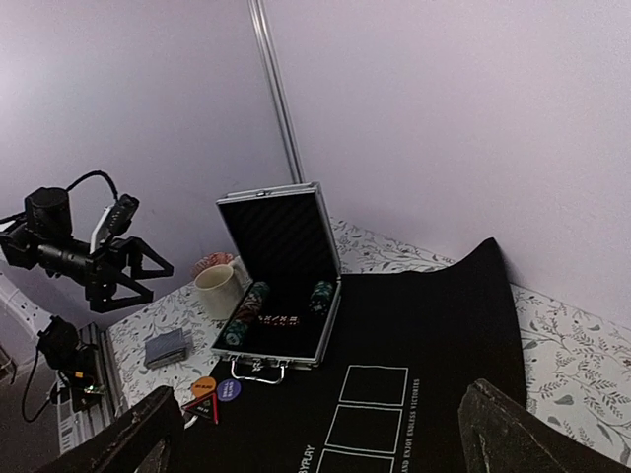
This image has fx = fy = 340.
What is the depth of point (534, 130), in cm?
43.3
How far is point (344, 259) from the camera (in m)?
0.80
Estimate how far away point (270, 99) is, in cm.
92.3
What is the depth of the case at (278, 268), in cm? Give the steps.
Actual size ~ 33.9 cm
Opposite edges: (274, 383), (281, 187)
Apparent size = sqrt((281 - 274)**2 + (383 - 187)**2) = 196 px
Distance from the camera = focal length * actual size / apparent size = 340 * 33.9 / 196 = 58.8 cm
